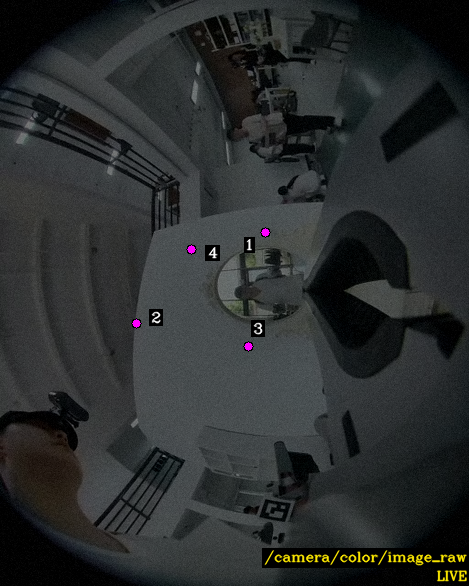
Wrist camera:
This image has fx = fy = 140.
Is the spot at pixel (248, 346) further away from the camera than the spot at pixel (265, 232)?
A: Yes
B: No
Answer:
A
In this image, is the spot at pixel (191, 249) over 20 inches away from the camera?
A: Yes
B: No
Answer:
A
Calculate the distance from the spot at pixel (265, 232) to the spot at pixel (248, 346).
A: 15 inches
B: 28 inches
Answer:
B
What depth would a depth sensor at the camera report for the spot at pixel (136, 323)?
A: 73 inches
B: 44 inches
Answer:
B
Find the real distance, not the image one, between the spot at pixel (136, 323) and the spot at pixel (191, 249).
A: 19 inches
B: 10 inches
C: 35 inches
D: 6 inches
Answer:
C
